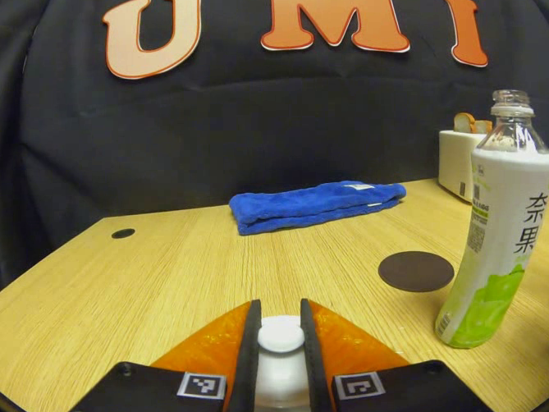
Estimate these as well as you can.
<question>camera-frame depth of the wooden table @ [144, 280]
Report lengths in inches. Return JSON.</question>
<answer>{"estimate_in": 13}</answer>
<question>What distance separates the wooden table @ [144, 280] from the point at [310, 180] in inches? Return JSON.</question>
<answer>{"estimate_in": 17}</answer>
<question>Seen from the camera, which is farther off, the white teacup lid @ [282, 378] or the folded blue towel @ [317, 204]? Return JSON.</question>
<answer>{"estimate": "folded blue towel"}</answer>
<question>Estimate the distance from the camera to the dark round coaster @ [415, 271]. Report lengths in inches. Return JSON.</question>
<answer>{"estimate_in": 11}</answer>
